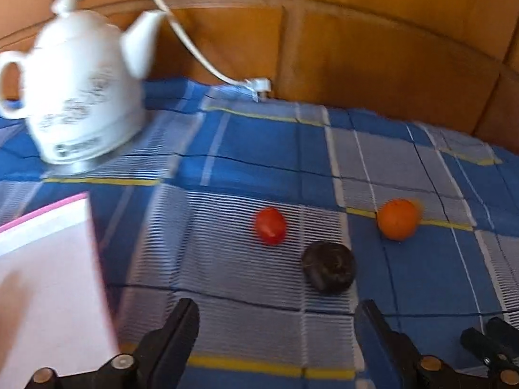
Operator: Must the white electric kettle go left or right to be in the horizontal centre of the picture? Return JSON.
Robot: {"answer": "right"}
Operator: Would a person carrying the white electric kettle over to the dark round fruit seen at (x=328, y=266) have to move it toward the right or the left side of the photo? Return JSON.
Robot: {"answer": "right"}
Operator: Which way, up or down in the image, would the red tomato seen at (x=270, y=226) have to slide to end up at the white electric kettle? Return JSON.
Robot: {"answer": "up"}
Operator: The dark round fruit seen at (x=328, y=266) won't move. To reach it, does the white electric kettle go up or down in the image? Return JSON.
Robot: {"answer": "down"}
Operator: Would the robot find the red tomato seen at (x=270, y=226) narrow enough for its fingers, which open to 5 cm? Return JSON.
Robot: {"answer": true}
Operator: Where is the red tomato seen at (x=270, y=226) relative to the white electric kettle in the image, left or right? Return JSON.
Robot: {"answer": "right"}
